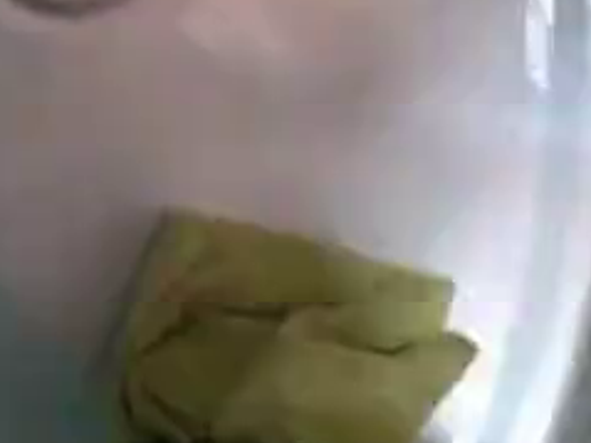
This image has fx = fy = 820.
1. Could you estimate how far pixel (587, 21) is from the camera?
Pixel (587, 21) sits about 9.5 inches away.
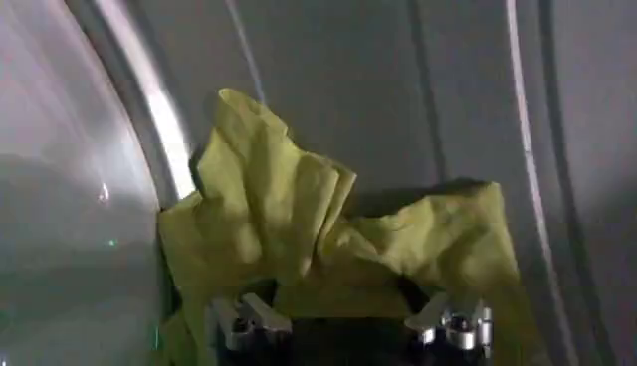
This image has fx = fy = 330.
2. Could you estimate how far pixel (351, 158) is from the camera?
Pixel (351, 158) sits about 7.2 inches away.
